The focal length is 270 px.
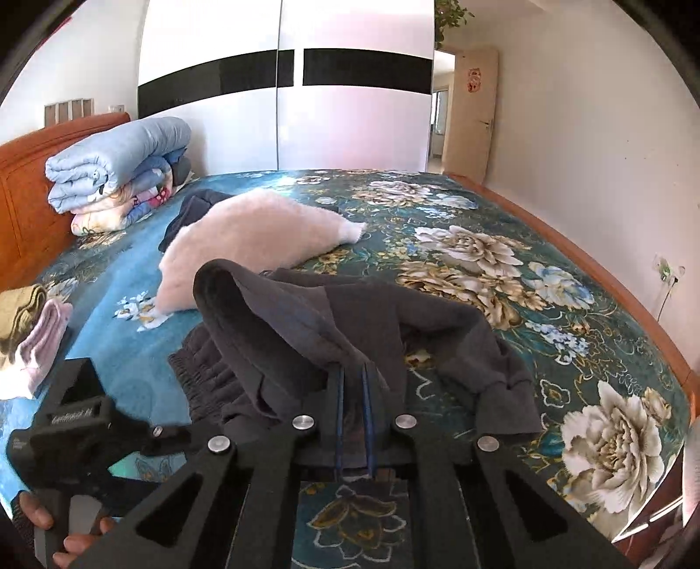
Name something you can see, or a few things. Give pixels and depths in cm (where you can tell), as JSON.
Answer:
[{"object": "orange headboard", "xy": [22, 192]}, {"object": "white fluffy garment", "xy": [258, 236], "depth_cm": 49.3}, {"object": "wardrobe", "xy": [284, 87], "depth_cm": 127.3}, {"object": "floral bedspread", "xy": [503, 245], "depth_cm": 63.1}, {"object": "door", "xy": [468, 109], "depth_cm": 227.7}]

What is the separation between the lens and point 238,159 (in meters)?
1.523

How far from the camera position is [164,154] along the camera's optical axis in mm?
935

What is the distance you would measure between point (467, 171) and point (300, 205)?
9.322 ft

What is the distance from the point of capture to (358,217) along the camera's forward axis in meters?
0.734

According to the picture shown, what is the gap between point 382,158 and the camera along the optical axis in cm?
166.2

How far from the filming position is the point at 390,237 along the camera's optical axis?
632 mm

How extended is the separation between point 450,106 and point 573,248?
2.855 m

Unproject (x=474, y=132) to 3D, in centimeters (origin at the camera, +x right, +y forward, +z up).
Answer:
(141.6, 234.5, 189.3)

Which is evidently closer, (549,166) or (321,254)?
(321,254)

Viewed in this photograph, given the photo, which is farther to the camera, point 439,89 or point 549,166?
point 439,89

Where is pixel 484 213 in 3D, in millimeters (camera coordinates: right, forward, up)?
(495, 849, 316)

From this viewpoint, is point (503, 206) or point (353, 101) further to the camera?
point (353, 101)

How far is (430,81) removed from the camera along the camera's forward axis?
1.317 m

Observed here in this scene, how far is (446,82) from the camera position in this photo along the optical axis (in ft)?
8.607

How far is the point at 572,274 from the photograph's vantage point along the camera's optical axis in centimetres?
52.1

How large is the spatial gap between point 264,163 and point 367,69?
37.38 inches

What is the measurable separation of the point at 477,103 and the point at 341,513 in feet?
11.244
